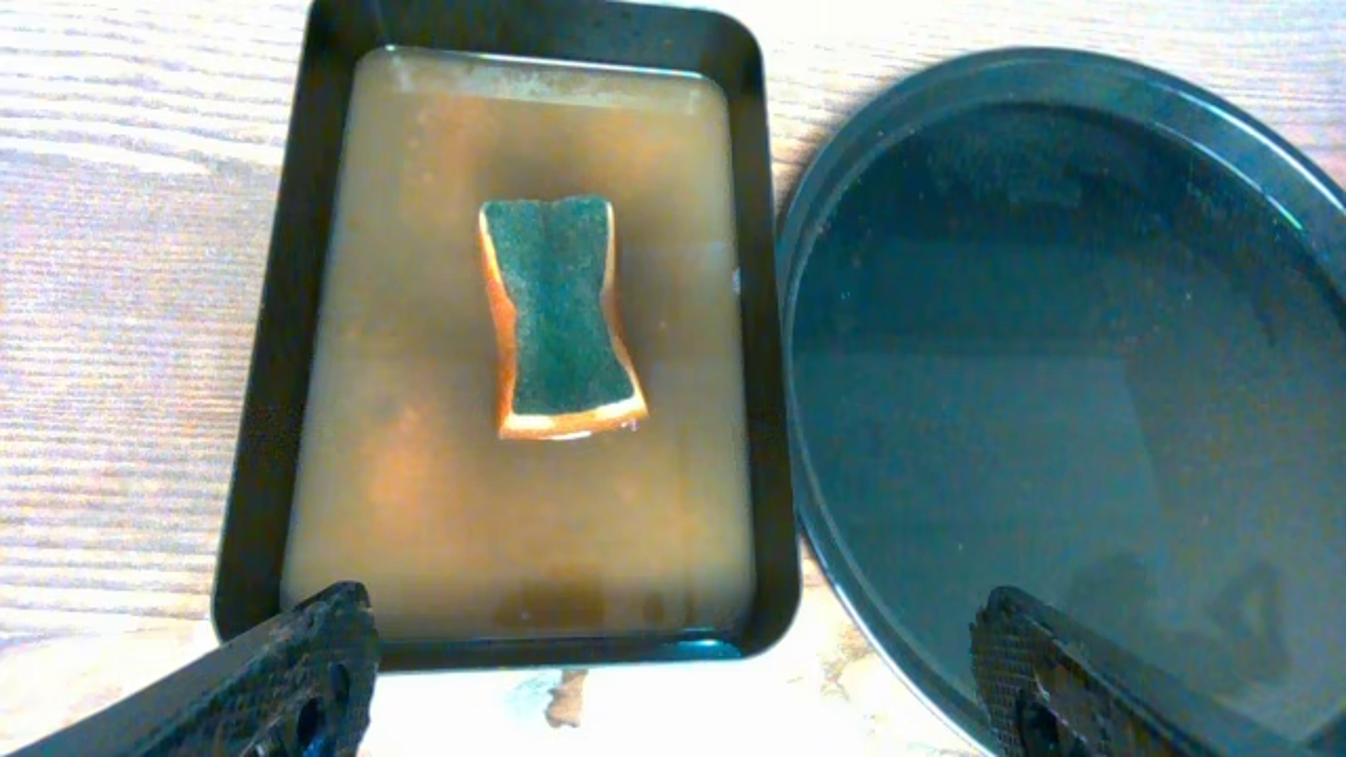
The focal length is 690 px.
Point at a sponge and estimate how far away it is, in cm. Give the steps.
Location: (573, 396)
Edge pixels: (552, 203), (574, 435)
Size in pixels = √((574 − 552)² + (435 − 203)²) = 233 px
True size ≈ 9.2 cm
Distance = focal length × true size / size in pixels = 690 × 9.2 / 233 = 27.2 cm
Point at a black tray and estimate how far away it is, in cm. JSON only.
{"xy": [585, 32], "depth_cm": 30.6}
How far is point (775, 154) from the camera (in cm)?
33.0
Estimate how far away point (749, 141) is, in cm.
30.3
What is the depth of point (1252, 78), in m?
0.400
